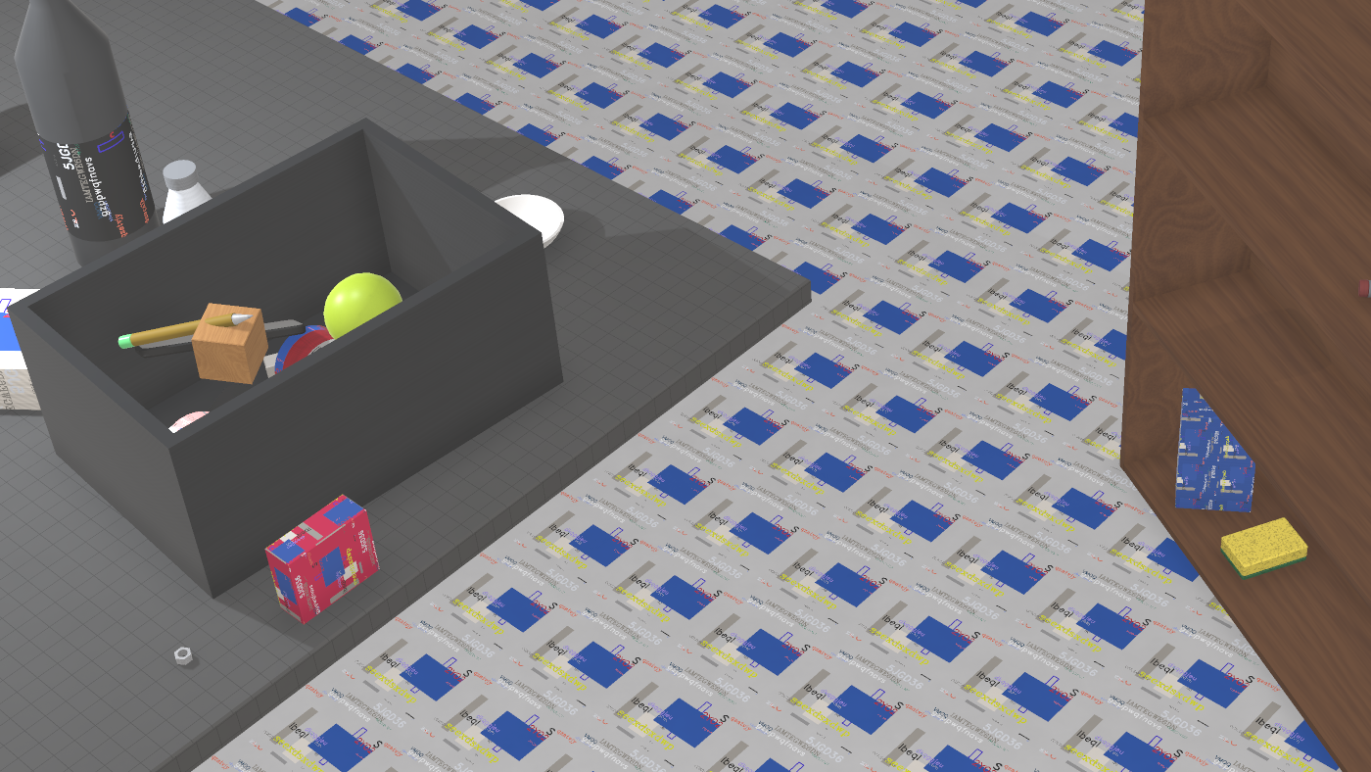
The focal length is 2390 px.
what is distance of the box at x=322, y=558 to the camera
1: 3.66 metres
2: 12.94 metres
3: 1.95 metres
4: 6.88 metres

3

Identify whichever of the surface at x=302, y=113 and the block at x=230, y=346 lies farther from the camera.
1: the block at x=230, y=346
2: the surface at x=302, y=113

2

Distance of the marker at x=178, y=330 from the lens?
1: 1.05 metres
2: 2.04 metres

2

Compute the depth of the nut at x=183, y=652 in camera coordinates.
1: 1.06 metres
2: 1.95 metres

2

